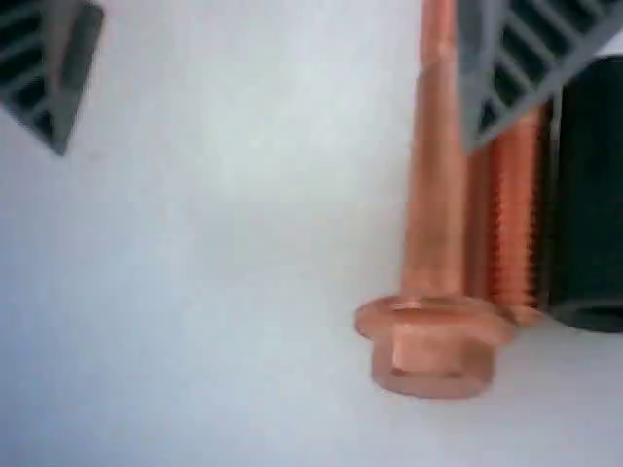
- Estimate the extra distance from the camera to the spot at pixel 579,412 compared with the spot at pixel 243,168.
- 3 cm
